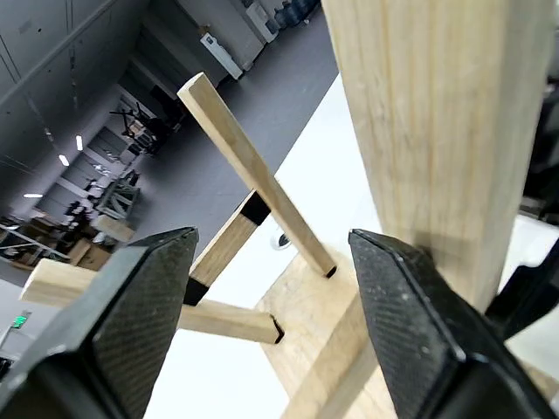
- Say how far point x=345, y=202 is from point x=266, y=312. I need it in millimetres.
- 181 mm
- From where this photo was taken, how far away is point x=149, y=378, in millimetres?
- 67 mm
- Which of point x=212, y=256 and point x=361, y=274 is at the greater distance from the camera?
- Point x=212, y=256
